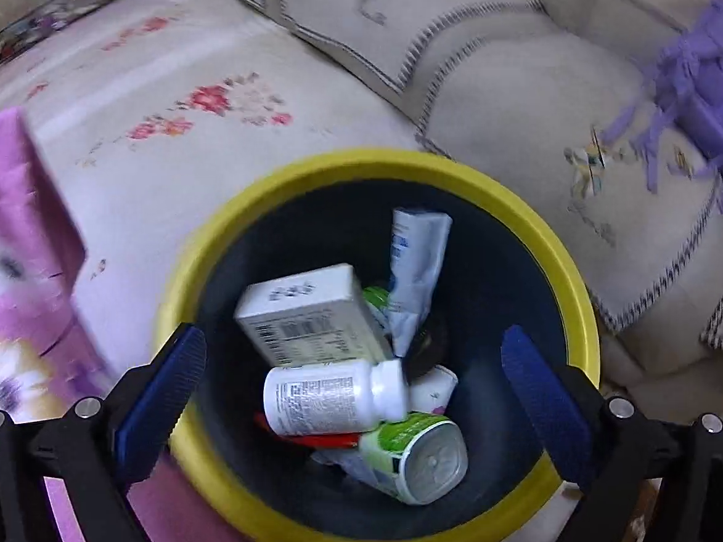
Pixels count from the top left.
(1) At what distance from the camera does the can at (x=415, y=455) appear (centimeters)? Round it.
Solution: ~18 cm.
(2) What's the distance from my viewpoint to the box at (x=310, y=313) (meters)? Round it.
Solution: ~0.21 m.
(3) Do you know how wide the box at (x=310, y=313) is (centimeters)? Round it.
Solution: ~7 cm.
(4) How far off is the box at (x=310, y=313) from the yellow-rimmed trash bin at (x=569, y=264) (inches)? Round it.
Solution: ~6 in.
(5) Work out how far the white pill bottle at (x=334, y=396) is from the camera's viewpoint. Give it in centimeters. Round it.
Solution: ~20 cm.
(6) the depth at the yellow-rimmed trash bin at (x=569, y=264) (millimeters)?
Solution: ~190 mm.
